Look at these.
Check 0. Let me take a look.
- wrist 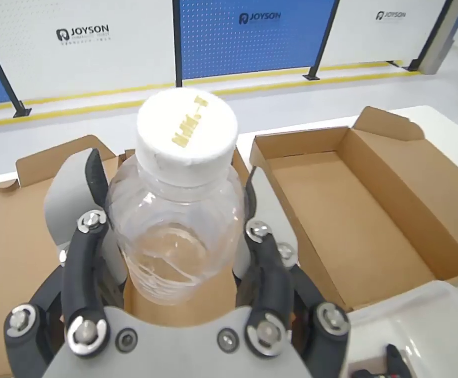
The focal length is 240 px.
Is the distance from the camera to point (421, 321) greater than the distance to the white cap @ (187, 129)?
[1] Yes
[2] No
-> 1
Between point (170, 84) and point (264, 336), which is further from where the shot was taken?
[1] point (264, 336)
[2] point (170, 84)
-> 2
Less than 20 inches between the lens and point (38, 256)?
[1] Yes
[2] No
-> 1
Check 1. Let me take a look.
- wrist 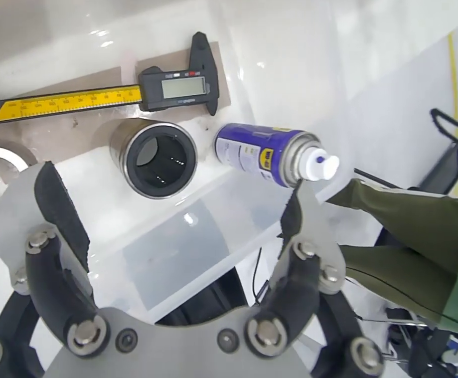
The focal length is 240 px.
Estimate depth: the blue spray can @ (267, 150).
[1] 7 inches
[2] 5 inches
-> 1
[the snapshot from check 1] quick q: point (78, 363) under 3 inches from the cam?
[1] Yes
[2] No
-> 1
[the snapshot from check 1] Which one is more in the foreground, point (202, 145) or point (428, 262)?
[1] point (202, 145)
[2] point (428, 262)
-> 1
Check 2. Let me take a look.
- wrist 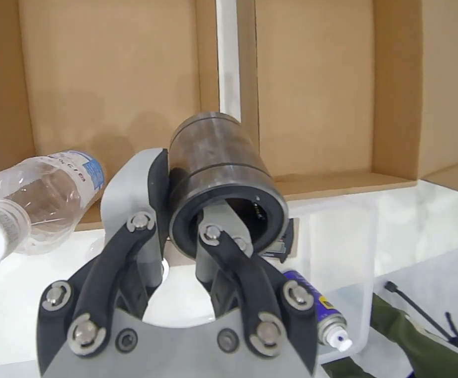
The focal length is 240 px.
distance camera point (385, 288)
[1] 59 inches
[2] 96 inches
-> 1
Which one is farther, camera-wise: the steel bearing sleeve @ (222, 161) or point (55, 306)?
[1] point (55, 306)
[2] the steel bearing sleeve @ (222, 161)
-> 2
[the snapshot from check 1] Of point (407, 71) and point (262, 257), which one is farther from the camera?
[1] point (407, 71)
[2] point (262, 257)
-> 1
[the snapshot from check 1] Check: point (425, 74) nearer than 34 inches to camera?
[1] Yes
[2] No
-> 2
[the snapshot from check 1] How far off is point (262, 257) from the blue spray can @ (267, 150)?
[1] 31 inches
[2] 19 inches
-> 1
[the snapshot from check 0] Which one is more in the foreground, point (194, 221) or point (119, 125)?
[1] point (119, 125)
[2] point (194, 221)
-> 2
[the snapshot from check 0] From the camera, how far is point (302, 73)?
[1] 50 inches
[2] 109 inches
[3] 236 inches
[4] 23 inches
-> 2
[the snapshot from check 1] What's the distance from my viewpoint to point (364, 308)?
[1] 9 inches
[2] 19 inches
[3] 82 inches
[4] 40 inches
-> 3
